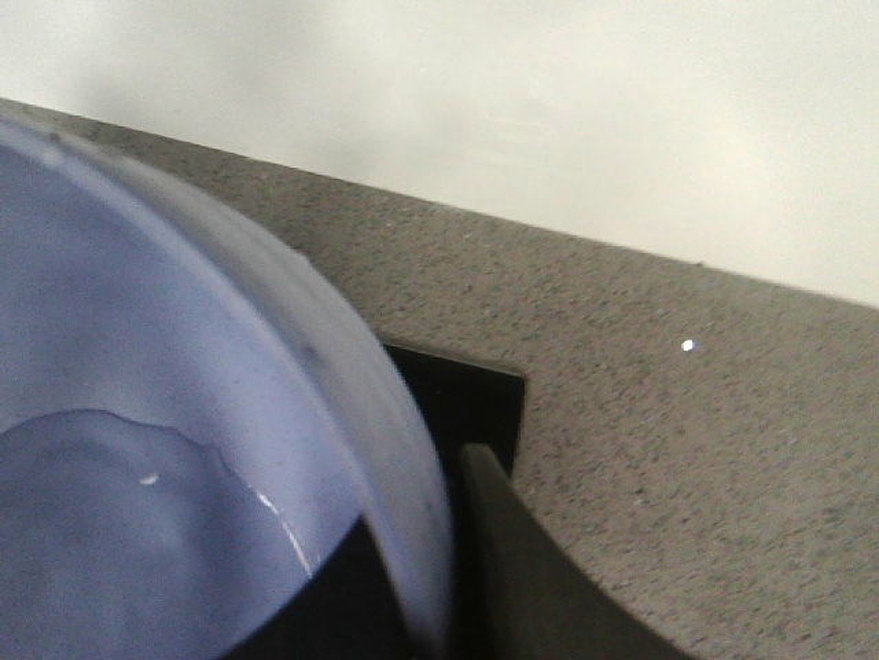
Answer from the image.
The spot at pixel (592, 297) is 0.0 inches above the counter.
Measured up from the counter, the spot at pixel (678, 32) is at 6.2 inches.
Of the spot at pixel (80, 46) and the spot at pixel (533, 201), the spot at pixel (80, 46) is higher.
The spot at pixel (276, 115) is 1.9 inches above the counter.
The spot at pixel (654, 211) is 1.5 inches above the counter.
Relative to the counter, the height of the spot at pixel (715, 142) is 4.0 inches.
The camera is 14.0 inches above the counter.
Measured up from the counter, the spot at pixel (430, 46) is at 4.8 inches.
